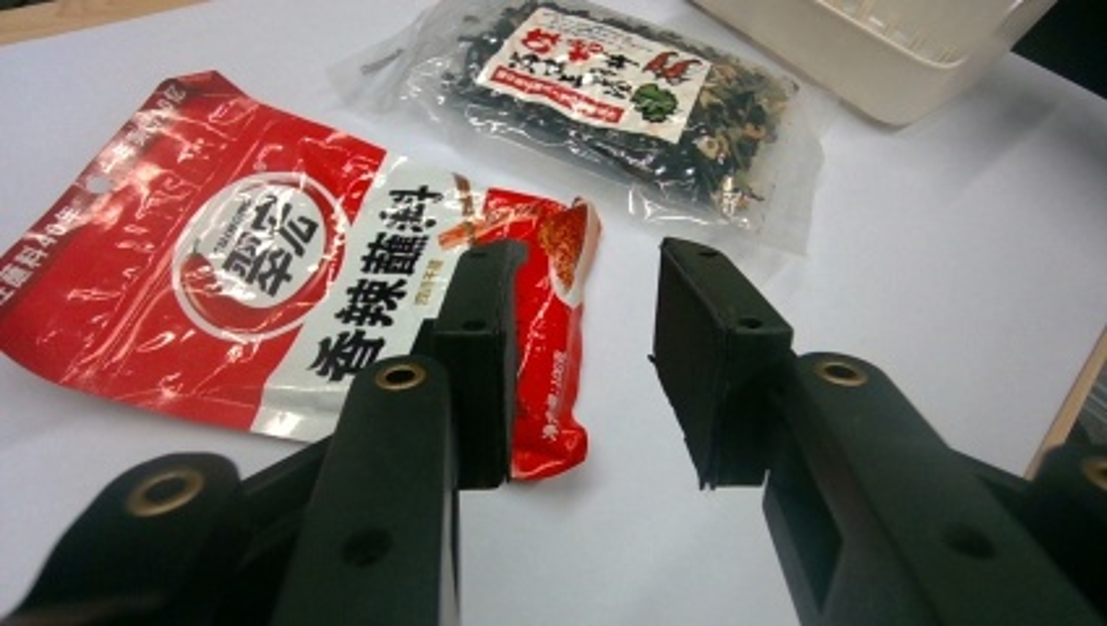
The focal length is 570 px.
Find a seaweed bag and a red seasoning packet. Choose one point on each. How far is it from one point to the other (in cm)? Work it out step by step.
Seaweed bag: pixel (560, 76), depth ~ 32.9 cm
Red seasoning packet: pixel (233, 267), depth ~ 23.4 cm
Offset across the image ~ 18.1 cm
Depth offset = 32.9 - 23.4 = 9.5 cm
Distance = sqrt(offset across the image**2 + depth offset**2) = sqrt(18.1**2 + 9.5**2) = 20.4 cm
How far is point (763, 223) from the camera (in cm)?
29.4
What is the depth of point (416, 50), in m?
0.34
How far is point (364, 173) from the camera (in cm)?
27.9
